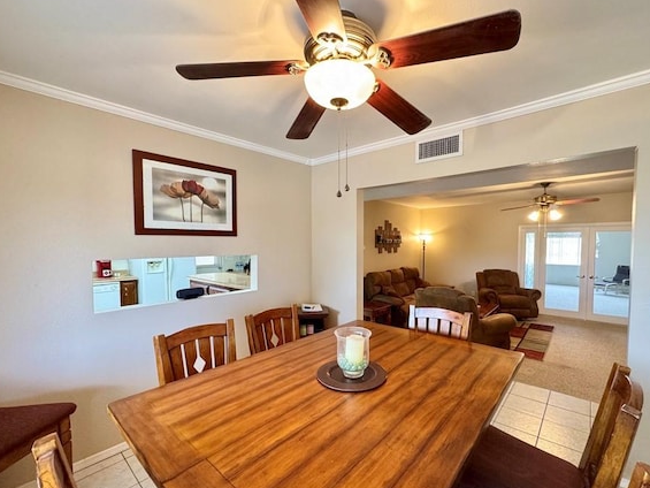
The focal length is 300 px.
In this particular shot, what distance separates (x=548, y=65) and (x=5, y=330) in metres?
3.45

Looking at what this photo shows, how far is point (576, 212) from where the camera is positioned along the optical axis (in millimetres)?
5700

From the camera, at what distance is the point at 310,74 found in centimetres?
123

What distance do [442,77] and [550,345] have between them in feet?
14.7

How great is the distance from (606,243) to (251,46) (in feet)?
22.9

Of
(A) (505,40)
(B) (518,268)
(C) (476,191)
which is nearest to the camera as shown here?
(A) (505,40)

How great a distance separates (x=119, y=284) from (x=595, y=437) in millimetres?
3095

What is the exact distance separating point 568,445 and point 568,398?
0.86 meters

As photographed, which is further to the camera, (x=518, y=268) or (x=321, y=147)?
(x=518, y=268)

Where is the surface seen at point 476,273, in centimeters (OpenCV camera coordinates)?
(335, 66, 637)

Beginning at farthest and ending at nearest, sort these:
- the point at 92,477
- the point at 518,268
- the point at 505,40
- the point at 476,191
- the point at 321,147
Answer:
the point at 518,268
the point at 476,191
the point at 321,147
the point at 92,477
the point at 505,40

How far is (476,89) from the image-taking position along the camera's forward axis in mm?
1891

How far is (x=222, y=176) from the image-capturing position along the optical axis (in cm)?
276

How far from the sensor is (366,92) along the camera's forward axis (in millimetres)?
1252

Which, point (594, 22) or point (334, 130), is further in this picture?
point (334, 130)

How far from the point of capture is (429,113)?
7.33ft

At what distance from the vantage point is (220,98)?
206 centimetres

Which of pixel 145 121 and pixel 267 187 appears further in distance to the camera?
pixel 267 187

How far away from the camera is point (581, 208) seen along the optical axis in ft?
18.5

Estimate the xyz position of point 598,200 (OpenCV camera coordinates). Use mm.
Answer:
(4716, -731, 4957)

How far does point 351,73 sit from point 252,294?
2272mm

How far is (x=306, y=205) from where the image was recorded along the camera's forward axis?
3.49 metres

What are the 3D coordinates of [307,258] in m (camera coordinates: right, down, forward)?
(-0.19, 0.18, 3.48)
